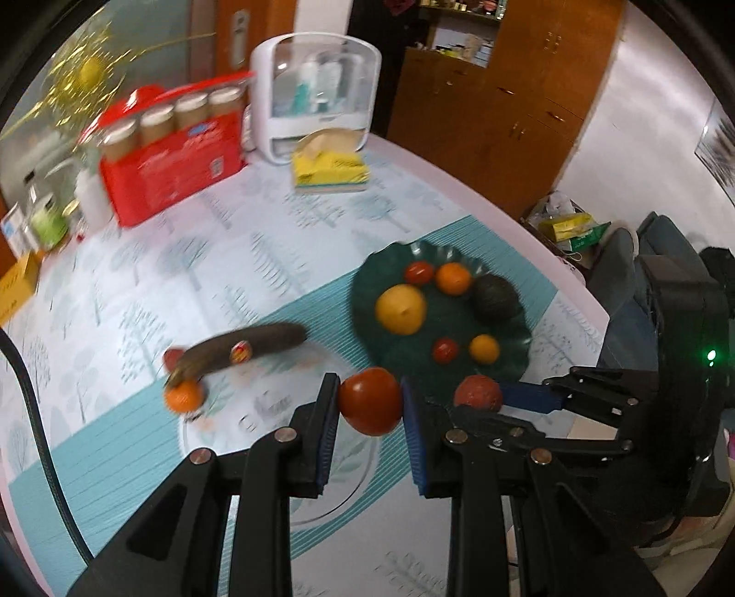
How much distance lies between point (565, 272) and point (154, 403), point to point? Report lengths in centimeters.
approximately 70.7 cm
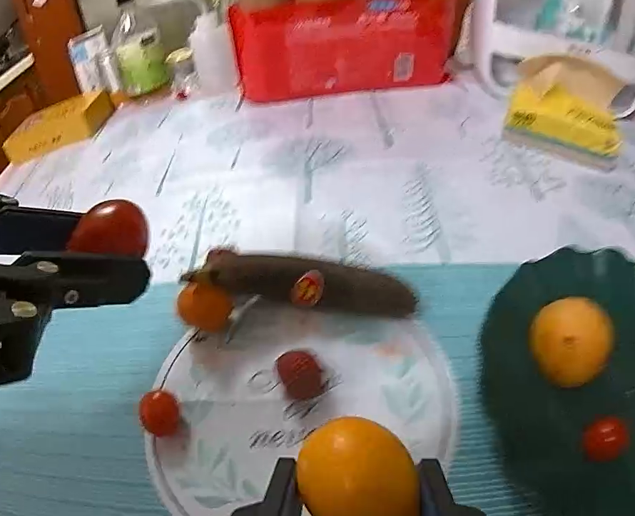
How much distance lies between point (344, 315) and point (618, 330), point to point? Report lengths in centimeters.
approximately 20.7 cm
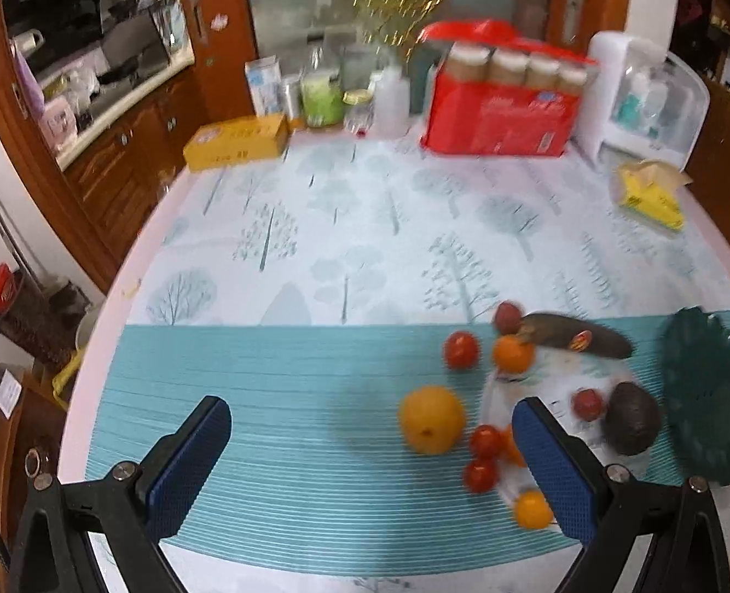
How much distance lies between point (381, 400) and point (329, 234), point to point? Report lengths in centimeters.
approximately 21.5 cm
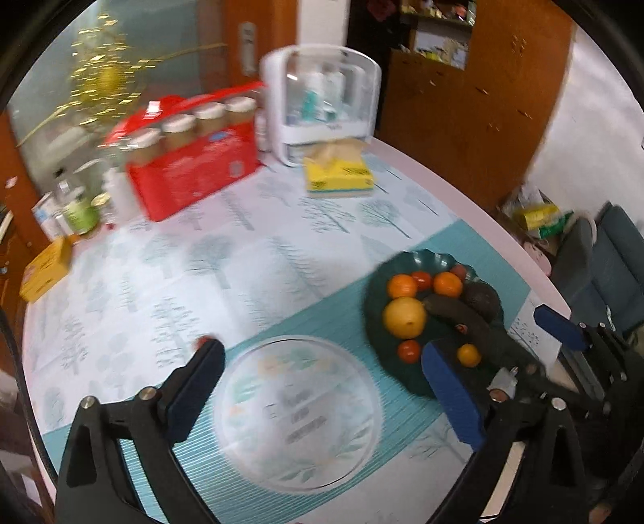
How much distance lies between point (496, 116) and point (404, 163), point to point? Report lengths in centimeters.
approximately 131.3 cm
